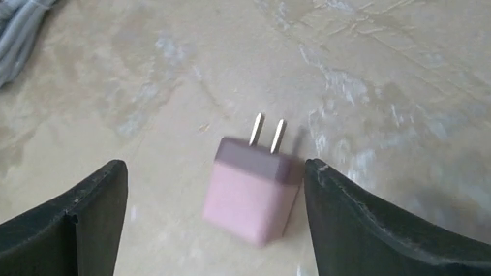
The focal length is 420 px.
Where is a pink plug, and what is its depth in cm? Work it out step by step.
Location: (256, 173)
Endpoints: (214, 164), (296, 191)
Size in the image = √((296 − 214)² + (191 − 164)²) = 86 px
Physical size ≈ 4.4 cm
Depth = focal length × physical size ÷ size in the image = 420 × 4.4 ÷ 86 = 21.5 cm
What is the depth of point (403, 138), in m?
0.199
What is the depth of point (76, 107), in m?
0.311
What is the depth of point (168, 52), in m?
0.276
